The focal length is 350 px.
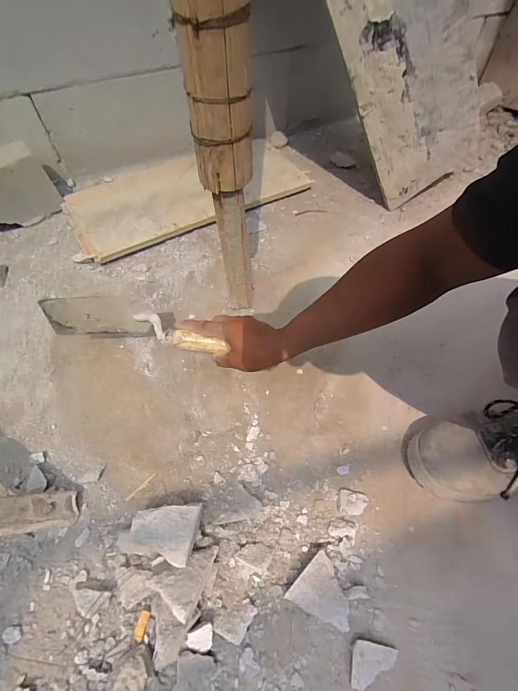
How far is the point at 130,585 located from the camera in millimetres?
392

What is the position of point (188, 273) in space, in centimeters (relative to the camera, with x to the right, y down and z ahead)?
(-14.4, -14.8, 71.0)

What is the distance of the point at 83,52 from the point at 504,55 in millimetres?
1215

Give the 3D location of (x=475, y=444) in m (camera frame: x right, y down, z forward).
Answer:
(0.273, 0.124, 0.435)

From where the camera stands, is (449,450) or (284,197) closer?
(449,450)

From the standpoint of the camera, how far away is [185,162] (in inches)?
34.02

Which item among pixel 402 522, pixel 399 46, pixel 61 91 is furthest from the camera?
pixel 61 91

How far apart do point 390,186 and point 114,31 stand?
0.688m

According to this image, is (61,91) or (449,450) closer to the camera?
(449,450)

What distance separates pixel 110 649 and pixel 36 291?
0.622 m

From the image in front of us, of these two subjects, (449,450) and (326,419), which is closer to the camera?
(449,450)

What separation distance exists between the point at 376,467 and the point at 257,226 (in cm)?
56.3

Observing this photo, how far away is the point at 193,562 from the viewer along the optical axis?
383 millimetres

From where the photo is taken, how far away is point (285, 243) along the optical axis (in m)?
0.757

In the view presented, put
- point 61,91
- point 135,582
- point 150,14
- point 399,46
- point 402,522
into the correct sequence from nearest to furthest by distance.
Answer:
point 135,582 < point 402,522 < point 399,46 < point 150,14 < point 61,91

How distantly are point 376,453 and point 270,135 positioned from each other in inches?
36.65

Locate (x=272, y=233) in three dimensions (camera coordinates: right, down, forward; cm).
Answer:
(3.0, -25.4, 78.1)

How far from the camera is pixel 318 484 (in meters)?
0.466

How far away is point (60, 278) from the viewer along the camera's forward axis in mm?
722

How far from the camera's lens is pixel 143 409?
53.9cm

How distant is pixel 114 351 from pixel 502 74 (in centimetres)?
142.7

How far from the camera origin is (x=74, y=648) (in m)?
0.373

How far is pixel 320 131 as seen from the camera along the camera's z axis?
1060 millimetres
